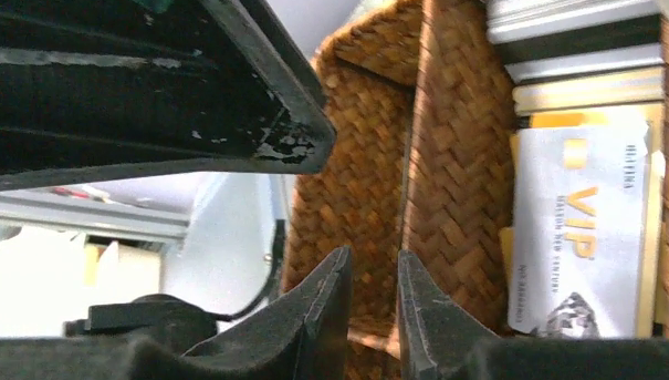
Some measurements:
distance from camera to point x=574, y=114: 18.1 cm
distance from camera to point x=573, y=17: 16.9 cm
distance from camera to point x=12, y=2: 7.9 cm
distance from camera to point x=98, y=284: 71.5 cm
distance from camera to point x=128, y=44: 8.6 cm
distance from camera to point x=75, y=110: 8.9 cm
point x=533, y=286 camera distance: 19.1 cm
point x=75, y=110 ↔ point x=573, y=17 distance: 16.3 cm
